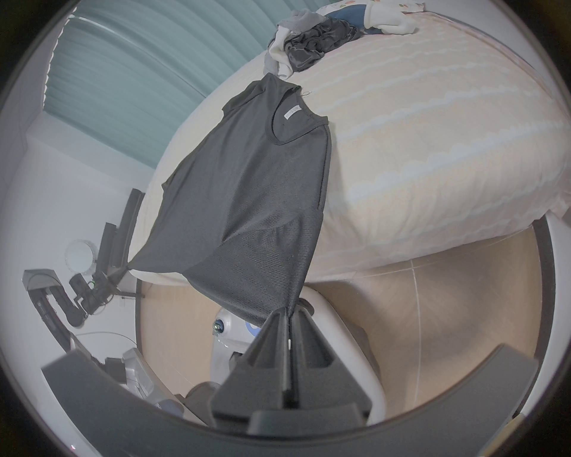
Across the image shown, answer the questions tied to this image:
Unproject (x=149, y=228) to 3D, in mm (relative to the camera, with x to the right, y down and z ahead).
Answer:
(-605, -1, 548)

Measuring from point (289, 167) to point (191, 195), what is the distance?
25.9cm

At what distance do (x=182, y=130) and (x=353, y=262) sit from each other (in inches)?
56.98

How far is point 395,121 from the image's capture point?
0.130 m

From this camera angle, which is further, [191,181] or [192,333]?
[192,333]

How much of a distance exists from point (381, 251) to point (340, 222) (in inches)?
3.34

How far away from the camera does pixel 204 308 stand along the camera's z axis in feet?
2.802

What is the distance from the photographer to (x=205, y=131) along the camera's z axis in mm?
504

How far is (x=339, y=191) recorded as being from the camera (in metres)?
0.147

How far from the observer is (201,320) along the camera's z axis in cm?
83.8

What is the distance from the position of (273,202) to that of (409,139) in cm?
16.5

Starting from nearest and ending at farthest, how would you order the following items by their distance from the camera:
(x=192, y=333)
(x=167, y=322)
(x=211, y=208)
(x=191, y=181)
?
(x=211, y=208), (x=191, y=181), (x=192, y=333), (x=167, y=322)

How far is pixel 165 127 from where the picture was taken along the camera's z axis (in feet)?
4.537

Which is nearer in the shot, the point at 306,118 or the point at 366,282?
the point at 306,118

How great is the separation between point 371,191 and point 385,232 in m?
0.049

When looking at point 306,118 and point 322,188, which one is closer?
point 322,188

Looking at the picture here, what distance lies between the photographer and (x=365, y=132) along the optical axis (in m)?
0.147

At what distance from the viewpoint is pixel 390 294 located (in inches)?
16.18

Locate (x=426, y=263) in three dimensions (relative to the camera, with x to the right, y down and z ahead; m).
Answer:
(0.451, 0.110, 0.379)

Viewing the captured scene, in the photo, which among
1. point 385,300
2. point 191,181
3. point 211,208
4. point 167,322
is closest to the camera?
point 211,208

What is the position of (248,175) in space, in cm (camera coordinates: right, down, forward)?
(-5.2, -7.5, 20.8)

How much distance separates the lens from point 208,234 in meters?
0.237

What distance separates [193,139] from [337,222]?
741 millimetres
